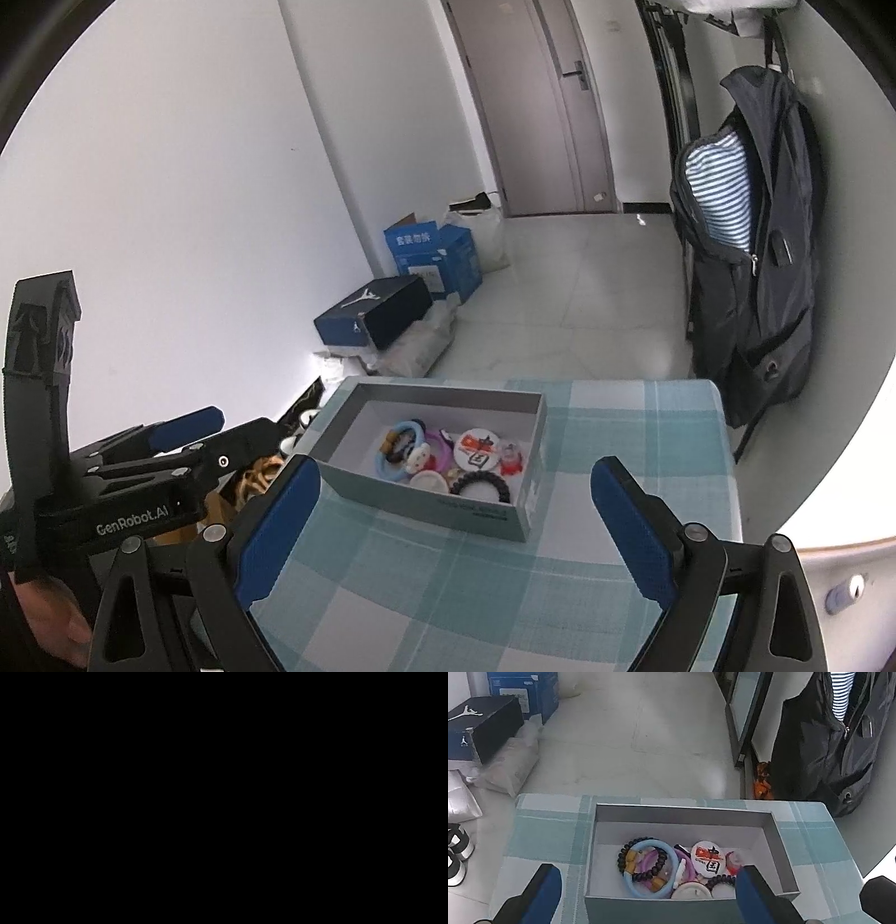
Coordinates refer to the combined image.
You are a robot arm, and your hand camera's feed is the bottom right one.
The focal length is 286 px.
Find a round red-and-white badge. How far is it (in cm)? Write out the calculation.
Position in the image: (710, 856)
Edges: (702, 840), (714, 876)
Apparent span = √((714 - 702)² + (876 - 840)²) = 38 px
Real span ≈ 4.0 cm
Depth = focal length × real span / apparent span = 286 × 4.0 / 38 = 30.1 cm
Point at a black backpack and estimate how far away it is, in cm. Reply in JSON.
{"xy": [842, 724], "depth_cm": 39.7}
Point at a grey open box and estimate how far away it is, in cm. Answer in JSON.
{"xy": [685, 916], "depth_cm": 22.2}
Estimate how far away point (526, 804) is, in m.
0.331
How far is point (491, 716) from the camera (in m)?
0.818
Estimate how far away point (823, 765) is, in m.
0.466
